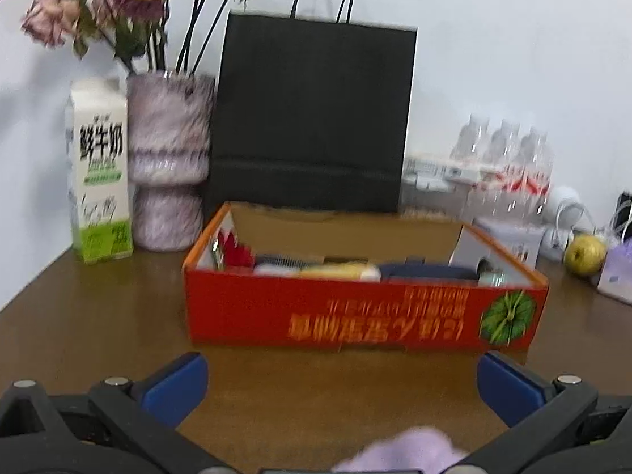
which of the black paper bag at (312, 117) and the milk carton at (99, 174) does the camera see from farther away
black paper bag
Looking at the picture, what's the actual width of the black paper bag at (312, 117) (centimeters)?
25.2
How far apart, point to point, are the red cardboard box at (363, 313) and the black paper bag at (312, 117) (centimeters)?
28.8
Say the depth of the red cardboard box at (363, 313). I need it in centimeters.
34.5
